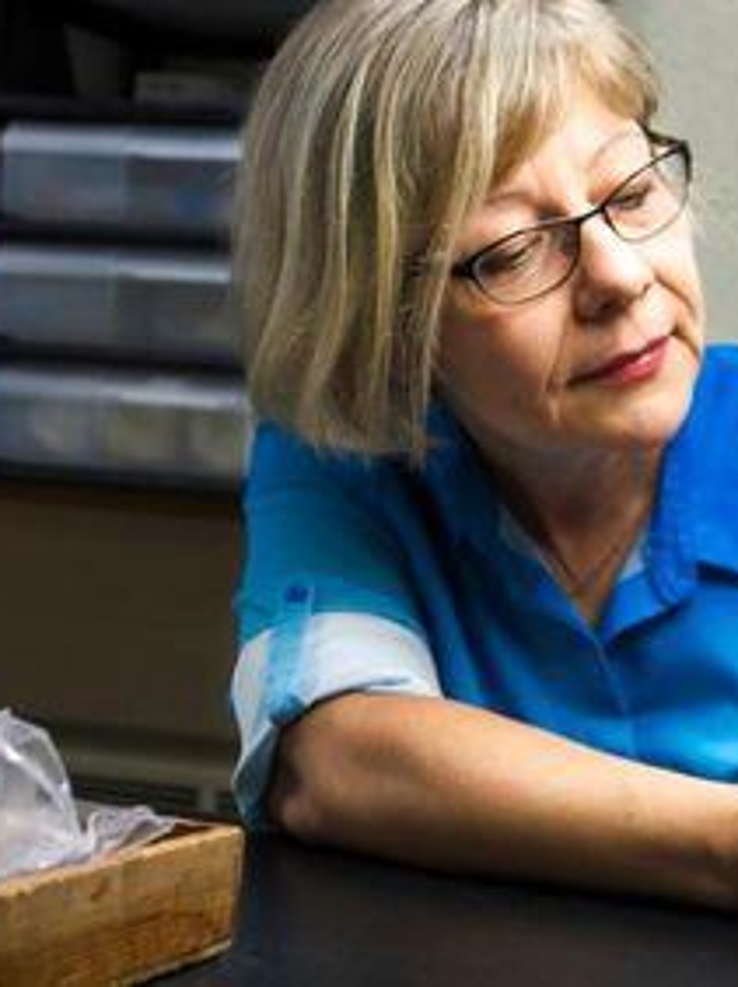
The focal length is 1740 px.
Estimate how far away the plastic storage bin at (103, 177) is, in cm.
185.9
